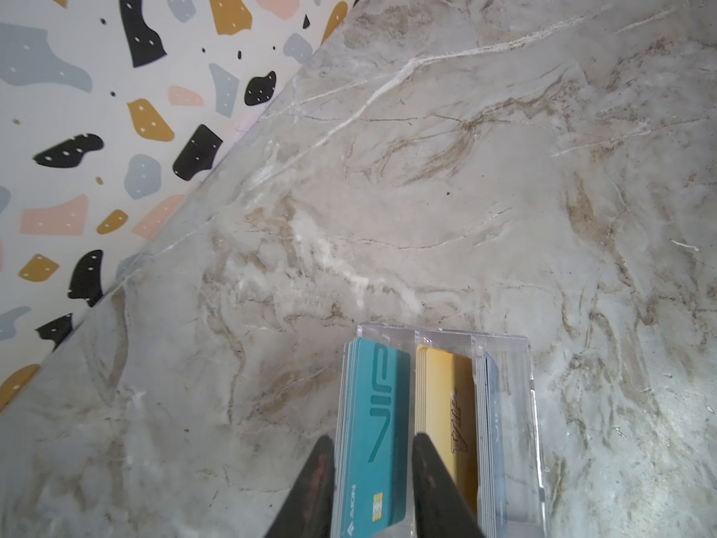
Prompt: Side offset from my fingertips to the teal credit card? Answer in m.
Response: right: 0.002

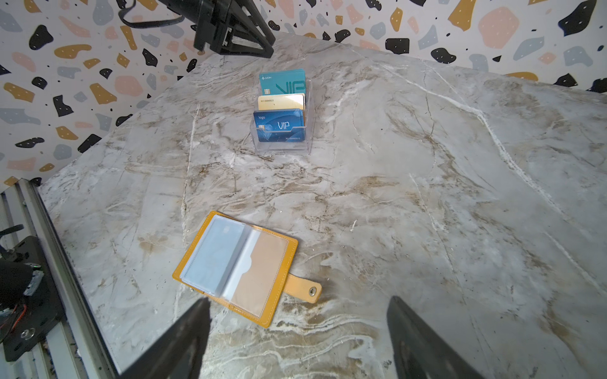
Prompt: Side offset from my fingertips to the teal credit card at column 281, row 82? Answer in m.
Response: left: 0.027

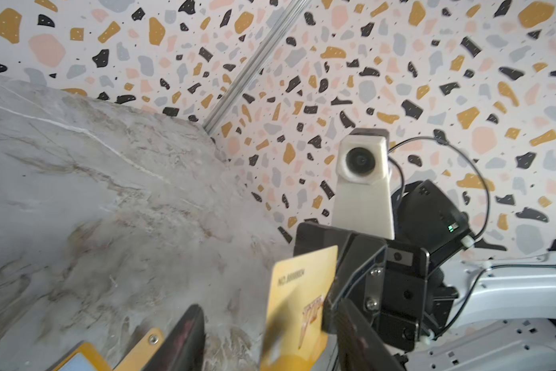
Prompt: Side offset from my fingertips to the gold card? Answer in m.
Response: right: 0.015

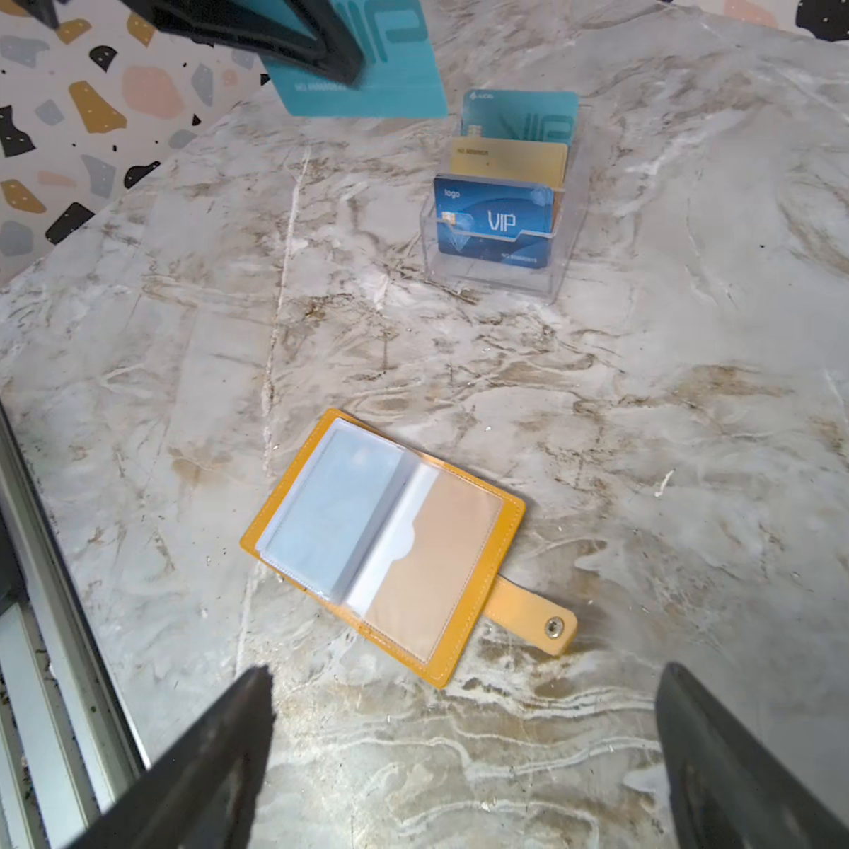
Prompt: Side offset from my fingertips to the teal credit card at column 528, row 116? Answer in m.
Response: right: 0.051

